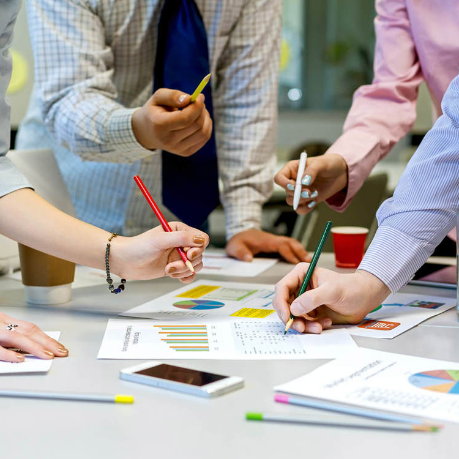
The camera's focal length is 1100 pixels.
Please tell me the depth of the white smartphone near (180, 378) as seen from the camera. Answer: Around 107.4 centimetres
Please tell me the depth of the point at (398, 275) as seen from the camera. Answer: Around 131.8 centimetres
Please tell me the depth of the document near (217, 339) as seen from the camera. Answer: Around 120.7 centimetres
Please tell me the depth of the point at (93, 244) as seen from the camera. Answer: Around 131.8 centimetres
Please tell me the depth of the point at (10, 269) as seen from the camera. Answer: Around 159.5 centimetres
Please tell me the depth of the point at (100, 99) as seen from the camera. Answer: Around 165.4 centimetres
